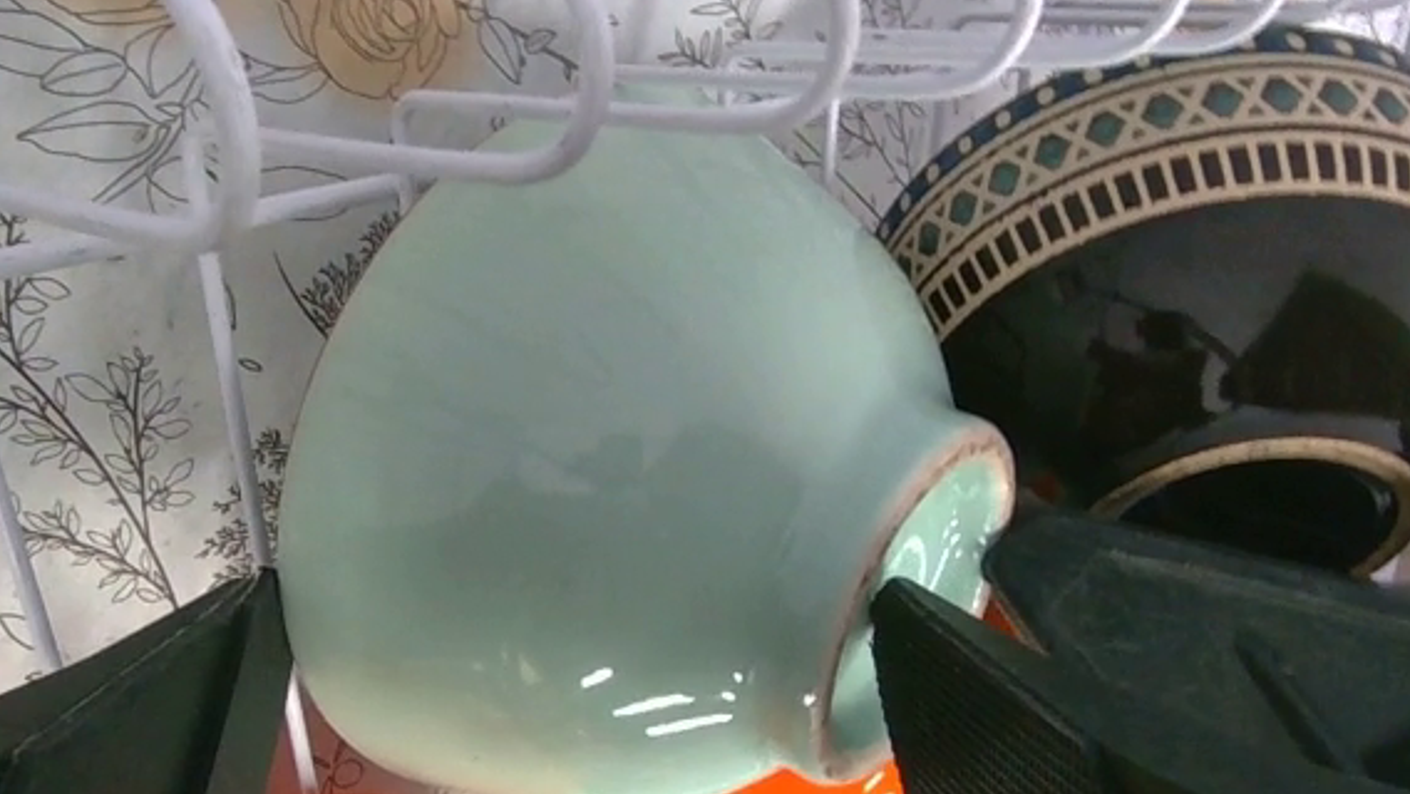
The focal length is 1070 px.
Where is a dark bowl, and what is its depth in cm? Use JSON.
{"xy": [1207, 244], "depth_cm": 15.0}
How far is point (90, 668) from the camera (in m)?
0.106
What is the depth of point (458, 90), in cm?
17.5
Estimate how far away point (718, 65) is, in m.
0.205
